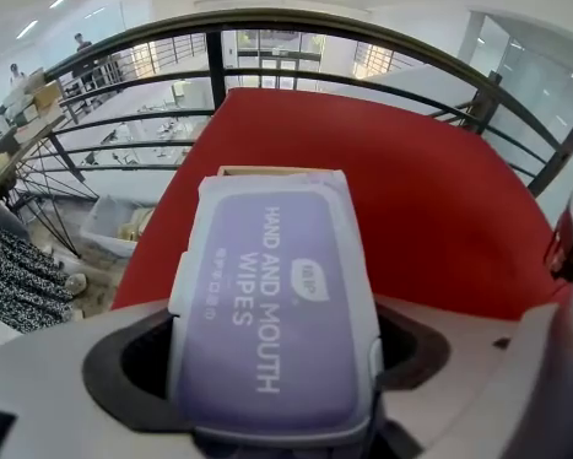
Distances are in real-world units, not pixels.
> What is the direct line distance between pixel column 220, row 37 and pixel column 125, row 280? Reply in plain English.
Straight-line distance, pixel column 220, row 37 to pixel column 125, row 280: 827 mm.
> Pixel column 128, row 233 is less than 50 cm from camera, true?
no
